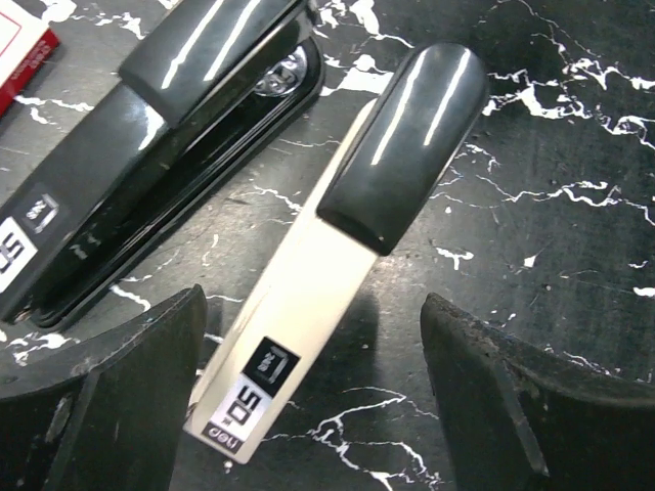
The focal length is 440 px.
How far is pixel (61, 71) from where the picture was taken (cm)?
Approx. 17.4 cm
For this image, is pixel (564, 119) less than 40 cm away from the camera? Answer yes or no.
Yes
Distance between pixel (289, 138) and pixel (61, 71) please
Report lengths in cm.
Approx. 9.5 cm
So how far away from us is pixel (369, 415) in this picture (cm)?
Approx. 17.9 cm
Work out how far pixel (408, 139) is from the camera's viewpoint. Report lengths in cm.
Approx. 12.3 cm
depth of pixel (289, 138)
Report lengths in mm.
Approx. 185 mm
